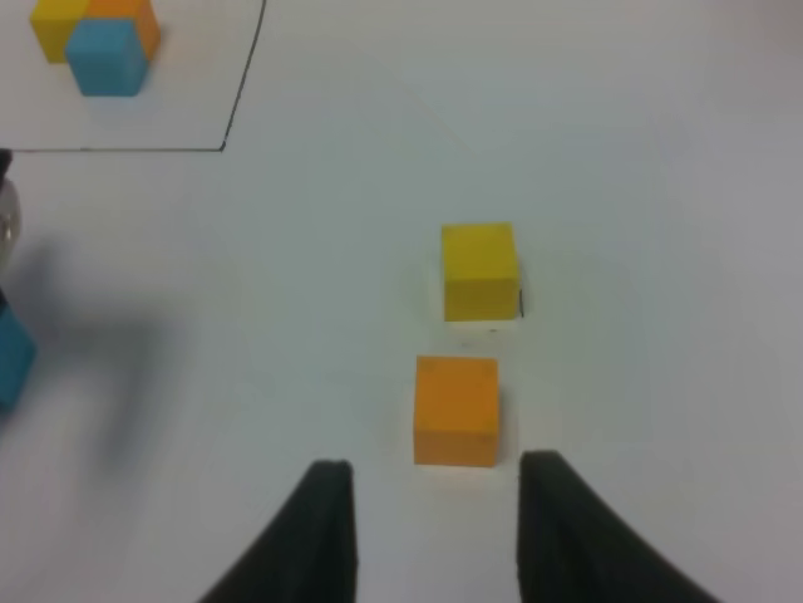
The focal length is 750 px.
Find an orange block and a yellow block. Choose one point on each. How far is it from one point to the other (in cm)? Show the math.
Orange block: at (457, 408), depth: about 36.0 cm
Yellow block: at (479, 271), depth: about 40.8 cm
Difference across the image: about 6.9 cm
Depth difference = 40.8 - 36.0 = 4.8 cm
Total distance = sqrt(difference across the image^2 + depth difference^2) = sqrt(6.9^2 + 4.8^2) = 8.4 cm
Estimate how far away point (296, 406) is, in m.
0.403
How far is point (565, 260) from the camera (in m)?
0.462
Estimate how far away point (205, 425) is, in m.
0.397
